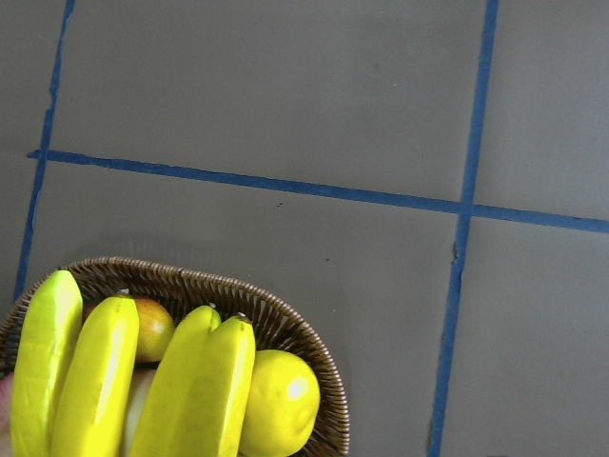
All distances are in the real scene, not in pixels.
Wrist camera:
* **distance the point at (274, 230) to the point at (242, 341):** 4.6 inches.
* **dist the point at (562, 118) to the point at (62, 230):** 18.2 inches.
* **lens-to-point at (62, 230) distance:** 16.7 inches.
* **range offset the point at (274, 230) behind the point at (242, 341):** 3.4 inches.
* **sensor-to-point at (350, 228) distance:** 15.2 inches.
